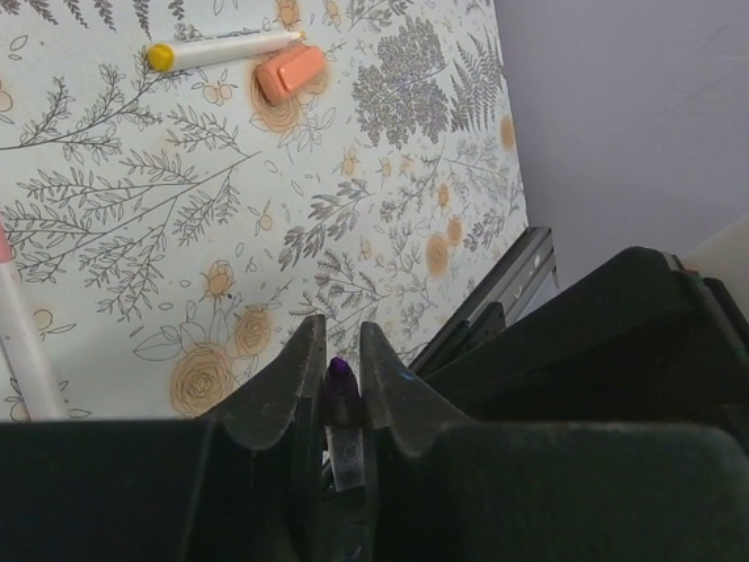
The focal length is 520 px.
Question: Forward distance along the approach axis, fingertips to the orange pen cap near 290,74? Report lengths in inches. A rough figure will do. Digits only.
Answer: 8

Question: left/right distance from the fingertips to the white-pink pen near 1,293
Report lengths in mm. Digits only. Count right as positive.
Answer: -130

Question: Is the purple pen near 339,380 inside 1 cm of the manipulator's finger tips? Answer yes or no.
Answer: No.

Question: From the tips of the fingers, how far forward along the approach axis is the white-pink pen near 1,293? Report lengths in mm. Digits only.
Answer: 34

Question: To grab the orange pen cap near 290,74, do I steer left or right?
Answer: left

